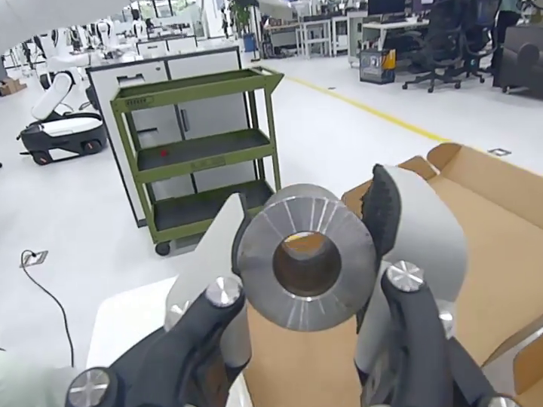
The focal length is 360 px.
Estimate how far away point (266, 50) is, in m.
5.743
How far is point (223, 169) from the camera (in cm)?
194.0
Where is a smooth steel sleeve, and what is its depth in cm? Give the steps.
Location: (299, 287)
Endpoints: (256, 215), (357, 311)
Size in the image = sqrt((357 - 256)**2 + (311 - 215)**2) = 139 px
Real size ~ 4.1 cm
Depth = focal length * real size / size in the image = 360 * 4.1 / 139 = 10.6 cm
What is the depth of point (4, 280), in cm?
170.8
